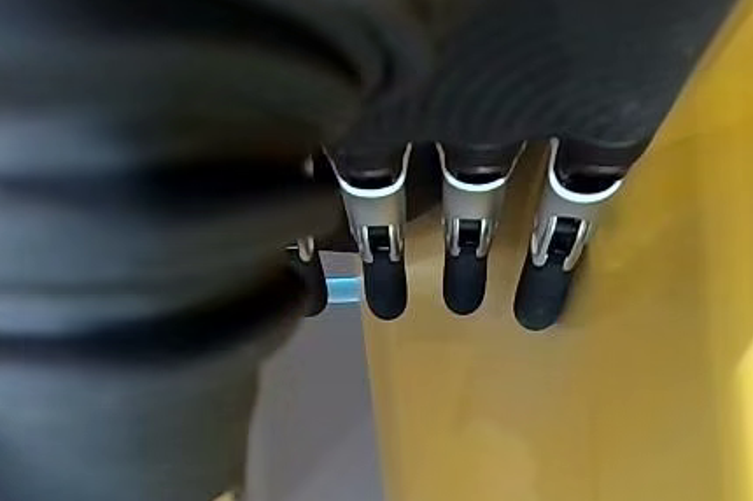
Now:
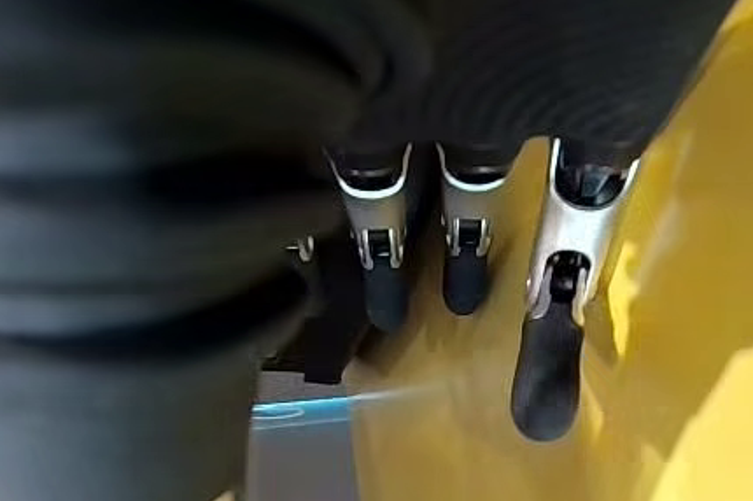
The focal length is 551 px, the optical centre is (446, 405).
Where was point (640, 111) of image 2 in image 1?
on the gripper
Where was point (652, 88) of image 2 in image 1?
on the gripper
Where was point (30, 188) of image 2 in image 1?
on the gripper
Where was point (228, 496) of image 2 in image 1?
on the gripper
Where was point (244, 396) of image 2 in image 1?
on the gripper
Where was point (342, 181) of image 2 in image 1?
on the gripper
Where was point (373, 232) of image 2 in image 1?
on the gripper
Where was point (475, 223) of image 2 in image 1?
on the gripper
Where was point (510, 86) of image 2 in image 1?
on the gripper
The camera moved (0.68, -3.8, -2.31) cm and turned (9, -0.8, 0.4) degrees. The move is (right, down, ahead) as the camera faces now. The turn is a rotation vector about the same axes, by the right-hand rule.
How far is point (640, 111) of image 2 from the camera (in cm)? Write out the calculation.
In image 1: it moves with the camera, so can't triangulate
Depth by eye ~ 7.8 cm
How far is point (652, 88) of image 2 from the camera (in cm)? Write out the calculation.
In image 1: it moves with the camera, so can't triangulate
Depth by eye ~ 7.4 cm
